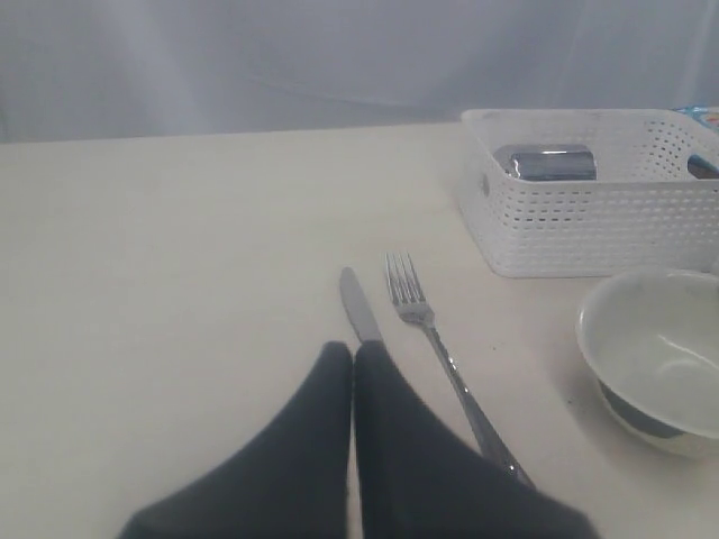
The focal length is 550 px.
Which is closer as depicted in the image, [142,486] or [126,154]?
[142,486]

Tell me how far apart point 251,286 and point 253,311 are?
29mm

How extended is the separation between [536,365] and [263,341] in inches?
7.12

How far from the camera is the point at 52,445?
11.78 inches

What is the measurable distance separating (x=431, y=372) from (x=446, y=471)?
296mm

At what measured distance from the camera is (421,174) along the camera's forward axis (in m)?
0.598

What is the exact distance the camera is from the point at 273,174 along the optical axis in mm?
580

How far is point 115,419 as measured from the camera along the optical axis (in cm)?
31.5

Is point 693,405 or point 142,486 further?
point 693,405

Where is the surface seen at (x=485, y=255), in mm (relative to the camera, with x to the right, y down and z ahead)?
(109, 9, 468)

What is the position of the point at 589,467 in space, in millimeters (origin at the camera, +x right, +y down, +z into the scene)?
(126, 121, 302)

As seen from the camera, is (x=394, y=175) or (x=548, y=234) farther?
(x=394, y=175)

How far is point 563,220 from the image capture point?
0.413m

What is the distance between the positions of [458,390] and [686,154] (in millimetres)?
311

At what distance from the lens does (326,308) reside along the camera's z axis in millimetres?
402

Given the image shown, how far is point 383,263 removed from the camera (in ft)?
1.491

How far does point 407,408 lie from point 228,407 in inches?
10.36

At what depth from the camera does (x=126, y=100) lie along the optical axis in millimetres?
770

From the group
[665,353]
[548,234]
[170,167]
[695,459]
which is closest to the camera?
[695,459]

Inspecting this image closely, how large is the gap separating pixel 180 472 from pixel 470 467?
262mm

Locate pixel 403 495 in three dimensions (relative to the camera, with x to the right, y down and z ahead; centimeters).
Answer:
(0.5, 2.7, 6.0)

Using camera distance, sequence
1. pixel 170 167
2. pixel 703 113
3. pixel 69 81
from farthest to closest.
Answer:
pixel 69 81 → pixel 703 113 → pixel 170 167

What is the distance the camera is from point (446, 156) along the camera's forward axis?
641 mm
